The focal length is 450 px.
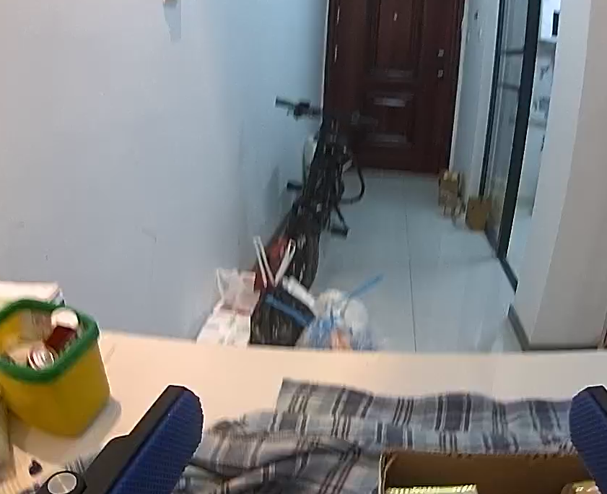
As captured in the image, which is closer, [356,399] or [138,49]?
[356,399]

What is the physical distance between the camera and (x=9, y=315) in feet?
1.303

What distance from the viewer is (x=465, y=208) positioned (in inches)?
120.77

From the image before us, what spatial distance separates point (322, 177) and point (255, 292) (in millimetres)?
855

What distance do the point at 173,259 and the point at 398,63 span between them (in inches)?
121.40

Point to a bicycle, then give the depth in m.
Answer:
[320, 185], 2.212 m

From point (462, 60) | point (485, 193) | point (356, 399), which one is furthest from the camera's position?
point (462, 60)

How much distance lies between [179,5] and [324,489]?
1283mm

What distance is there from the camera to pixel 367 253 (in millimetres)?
2502

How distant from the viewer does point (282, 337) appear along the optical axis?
1.441m

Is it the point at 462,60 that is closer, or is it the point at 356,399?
the point at 356,399

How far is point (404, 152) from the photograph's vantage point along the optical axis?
3945mm

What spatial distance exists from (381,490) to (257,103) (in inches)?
79.06

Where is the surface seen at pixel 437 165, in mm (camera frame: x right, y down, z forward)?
(1226, -762, 3932)

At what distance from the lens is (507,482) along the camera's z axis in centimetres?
22.7

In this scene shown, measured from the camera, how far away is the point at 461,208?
3.080 m

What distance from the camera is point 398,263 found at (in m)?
2.390

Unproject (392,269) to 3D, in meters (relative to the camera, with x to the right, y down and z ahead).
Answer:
(0.471, 0.117, 2.328)
